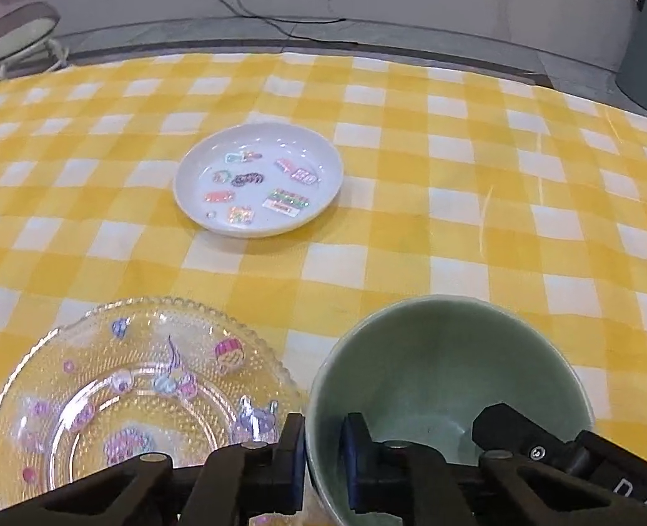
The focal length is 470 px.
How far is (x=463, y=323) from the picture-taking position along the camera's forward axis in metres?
0.15

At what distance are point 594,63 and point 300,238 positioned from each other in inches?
57.95

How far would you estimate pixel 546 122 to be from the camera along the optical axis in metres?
0.31

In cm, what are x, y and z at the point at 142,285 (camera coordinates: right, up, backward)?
(-8.7, -1.0, -21.3)

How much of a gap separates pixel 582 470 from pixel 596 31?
1517 millimetres

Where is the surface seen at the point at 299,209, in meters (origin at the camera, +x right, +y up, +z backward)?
(-0.012, 0.027, -0.236)

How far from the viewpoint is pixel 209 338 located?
190 millimetres

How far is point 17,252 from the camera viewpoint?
22.9 centimetres

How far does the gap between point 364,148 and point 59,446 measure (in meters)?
0.23

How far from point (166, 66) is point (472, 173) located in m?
0.26

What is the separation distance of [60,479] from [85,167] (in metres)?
0.20

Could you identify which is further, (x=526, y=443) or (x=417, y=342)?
(x=417, y=342)

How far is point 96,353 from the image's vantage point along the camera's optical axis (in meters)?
0.19

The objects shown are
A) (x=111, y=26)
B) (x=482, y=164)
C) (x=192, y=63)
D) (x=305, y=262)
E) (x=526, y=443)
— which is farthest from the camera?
(x=111, y=26)

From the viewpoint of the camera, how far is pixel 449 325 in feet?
0.48

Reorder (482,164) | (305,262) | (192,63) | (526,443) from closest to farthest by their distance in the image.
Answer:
1. (526,443)
2. (305,262)
3. (482,164)
4. (192,63)

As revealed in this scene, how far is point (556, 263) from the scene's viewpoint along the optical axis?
0.734ft

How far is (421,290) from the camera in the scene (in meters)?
0.21

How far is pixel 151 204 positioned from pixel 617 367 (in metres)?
0.26

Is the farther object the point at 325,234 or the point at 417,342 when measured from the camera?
the point at 325,234

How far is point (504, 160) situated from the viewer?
0.28 m

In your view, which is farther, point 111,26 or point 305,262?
point 111,26

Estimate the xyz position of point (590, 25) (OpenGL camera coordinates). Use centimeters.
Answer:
(80.8, 75.7, -113.0)
